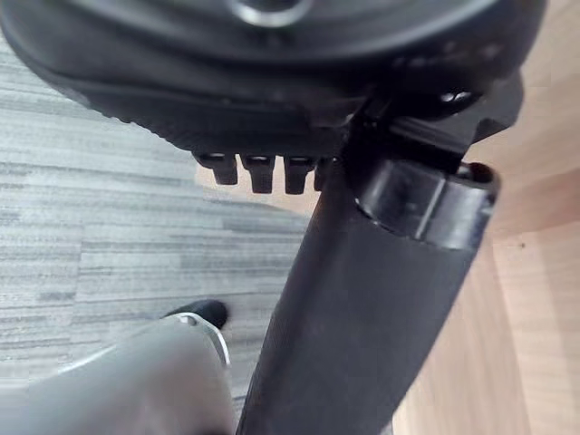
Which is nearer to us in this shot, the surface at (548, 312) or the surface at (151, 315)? The surface at (151, 315)
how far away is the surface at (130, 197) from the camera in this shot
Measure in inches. 20.3 in
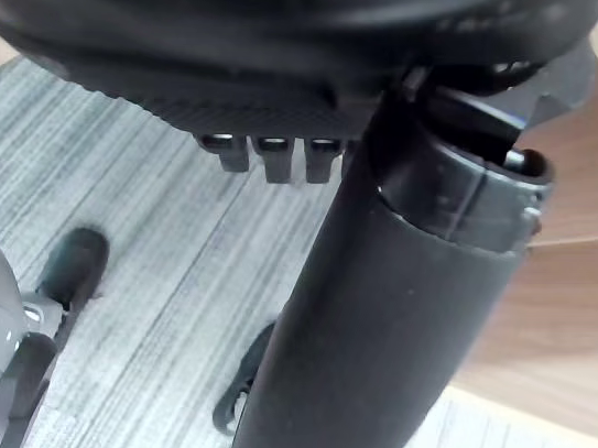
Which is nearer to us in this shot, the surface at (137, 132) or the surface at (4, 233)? The surface at (4, 233)
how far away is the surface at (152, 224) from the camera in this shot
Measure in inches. 21.7 in
